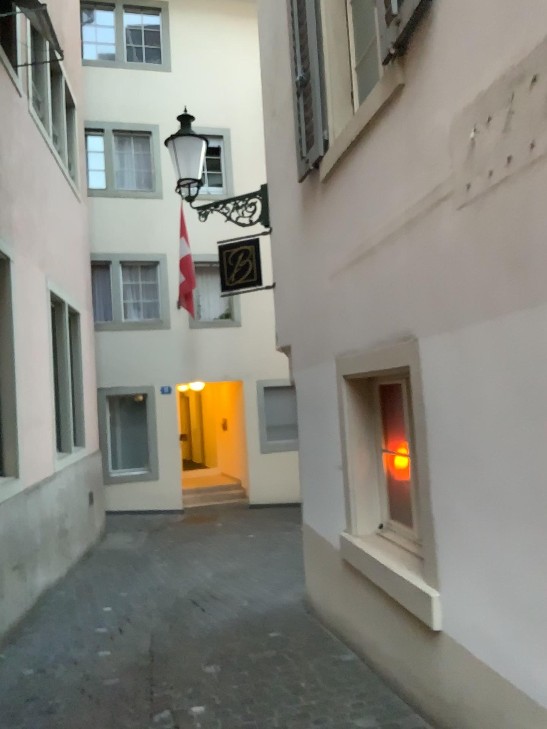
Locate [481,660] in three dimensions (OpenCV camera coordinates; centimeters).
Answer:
(83, 121, 244)

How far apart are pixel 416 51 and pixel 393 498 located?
2504 mm

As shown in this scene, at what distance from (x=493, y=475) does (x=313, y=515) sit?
263cm

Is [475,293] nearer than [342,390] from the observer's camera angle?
Yes

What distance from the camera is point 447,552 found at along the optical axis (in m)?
2.69

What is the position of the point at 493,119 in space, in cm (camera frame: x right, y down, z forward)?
(79, -84, 219)

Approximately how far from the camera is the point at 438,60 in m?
2.57

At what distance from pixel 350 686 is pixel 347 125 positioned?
3.32m

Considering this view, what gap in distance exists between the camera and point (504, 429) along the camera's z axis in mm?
2225

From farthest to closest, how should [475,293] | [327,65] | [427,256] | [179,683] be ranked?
1. [327,65]
2. [179,683]
3. [427,256]
4. [475,293]

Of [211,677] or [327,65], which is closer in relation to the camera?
[211,677]

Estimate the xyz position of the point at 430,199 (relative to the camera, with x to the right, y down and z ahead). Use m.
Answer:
(0.69, -0.69, 2.70)

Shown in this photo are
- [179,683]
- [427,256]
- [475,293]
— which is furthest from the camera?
[179,683]

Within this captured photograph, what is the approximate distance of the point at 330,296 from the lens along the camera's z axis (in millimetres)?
4227

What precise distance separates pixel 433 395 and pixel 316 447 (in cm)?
199

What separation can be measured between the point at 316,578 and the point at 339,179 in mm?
3014

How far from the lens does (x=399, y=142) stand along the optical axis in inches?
120

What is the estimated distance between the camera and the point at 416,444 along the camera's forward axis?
3.00 meters

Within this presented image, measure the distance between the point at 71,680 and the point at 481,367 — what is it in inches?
131

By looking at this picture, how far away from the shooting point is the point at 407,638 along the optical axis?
123 inches

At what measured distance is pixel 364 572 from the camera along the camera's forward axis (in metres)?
3.64

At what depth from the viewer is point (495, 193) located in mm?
2197

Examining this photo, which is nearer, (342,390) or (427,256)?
(427,256)
